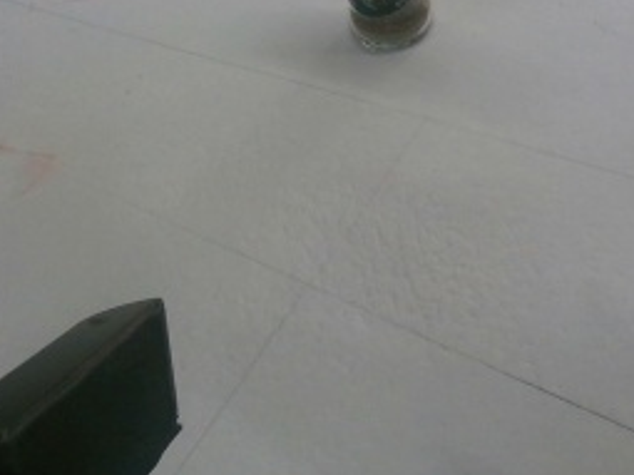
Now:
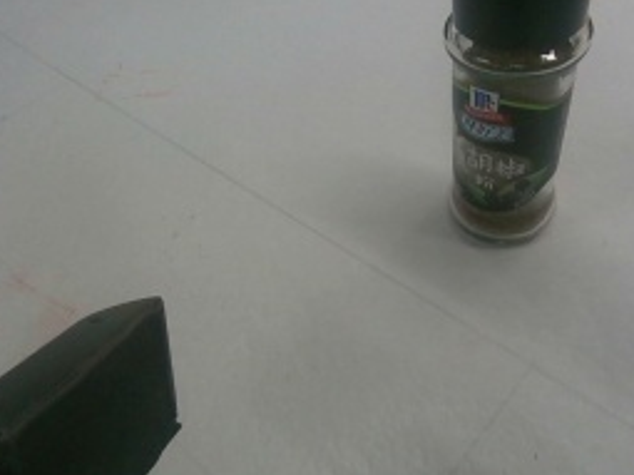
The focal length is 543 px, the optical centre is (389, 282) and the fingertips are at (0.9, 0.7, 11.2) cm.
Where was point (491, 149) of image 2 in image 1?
out of view
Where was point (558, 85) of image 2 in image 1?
out of view
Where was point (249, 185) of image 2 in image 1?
[184, 47]
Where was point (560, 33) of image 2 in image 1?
out of view
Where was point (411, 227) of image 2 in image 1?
[323, 50]
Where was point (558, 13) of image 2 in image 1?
out of view
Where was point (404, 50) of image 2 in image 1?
out of view
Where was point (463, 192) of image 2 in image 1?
[355, 4]
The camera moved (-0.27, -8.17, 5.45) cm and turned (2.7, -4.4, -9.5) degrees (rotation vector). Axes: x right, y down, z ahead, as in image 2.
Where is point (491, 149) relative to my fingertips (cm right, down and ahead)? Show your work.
In image 1: out of view, so can't triangulate
Estimated depth ~ 17.1 cm
Right of the camera = (x - centre x) * depth / focal length = (491 - 389) * 17.1 / 543 = 3.2 cm
Down from the camera = (y - centre y) * depth / focal length = (149 - 282) * 17.1 / 543 = -4.2 cm
Offset = (right, down, depth) - fingertips = (3.2, -4.2, 17.1) - (0.9, 0.7, 11.2) = (2.3, -4.9, 5.9) cm
Between the fingers? no
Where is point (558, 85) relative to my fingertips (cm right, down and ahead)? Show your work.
In image 1: out of view, so can't triangulate
Estimated depth ~ 15.4 cm
Right of the camera = (x - centre x) * depth / focal length = (558 - 389) * 15.4 / 543 = 4.8 cm
Down from the camera = (y - centre y) * depth / focal length = (85 - 282) * 15.4 / 543 = -5.6 cm
Offset = (right, down, depth) - fingertips = (4.8, -5.6, 15.4) - (0.9, 0.7, 11.2) = (3.9, -6.3, 4.2) cm
Between the fingers? no
